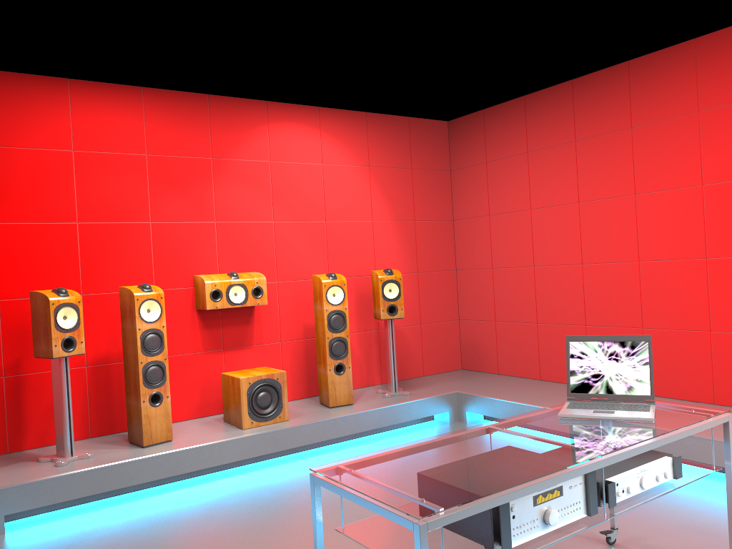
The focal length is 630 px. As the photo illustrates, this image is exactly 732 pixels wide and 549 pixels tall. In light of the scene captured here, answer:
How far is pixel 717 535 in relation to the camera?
2900mm

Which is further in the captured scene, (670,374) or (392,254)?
(392,254)

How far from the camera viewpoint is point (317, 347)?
16.7 feet

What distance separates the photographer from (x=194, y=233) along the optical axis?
4.86m

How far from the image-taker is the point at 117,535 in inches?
130

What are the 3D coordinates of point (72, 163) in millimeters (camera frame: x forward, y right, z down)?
(4387, -2031, -769)

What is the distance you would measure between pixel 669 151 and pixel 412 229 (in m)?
2.37

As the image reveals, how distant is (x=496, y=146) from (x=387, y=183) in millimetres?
1060

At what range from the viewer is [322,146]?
18.1 feet

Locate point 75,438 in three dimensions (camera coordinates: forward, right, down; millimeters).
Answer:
(4348, -1993, 1125)

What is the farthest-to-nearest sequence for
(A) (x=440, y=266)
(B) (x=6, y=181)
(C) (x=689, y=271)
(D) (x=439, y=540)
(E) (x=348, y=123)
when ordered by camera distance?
(A) (x=440, y=266) > (E) (x=348, y=123) > (C) (x=689, y=271) > (B) (x=6, y=181) > (D) (x=439, y=540)

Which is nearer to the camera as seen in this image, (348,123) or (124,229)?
(124,229)

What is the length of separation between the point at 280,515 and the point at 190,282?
206 cm

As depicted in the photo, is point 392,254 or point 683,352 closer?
point 683,352

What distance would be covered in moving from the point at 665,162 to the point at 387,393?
276 centimetres

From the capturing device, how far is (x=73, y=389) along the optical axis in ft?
14.3

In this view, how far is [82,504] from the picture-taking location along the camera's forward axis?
12.5 feet

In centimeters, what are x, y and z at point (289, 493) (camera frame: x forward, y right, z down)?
(379, -46, 131)

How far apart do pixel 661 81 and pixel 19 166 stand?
446cm

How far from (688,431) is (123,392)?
12.1 ft

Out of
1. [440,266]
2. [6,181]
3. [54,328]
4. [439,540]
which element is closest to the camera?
[439,540]

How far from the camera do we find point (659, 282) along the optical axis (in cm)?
461

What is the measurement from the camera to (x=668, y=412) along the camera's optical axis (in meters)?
2.46
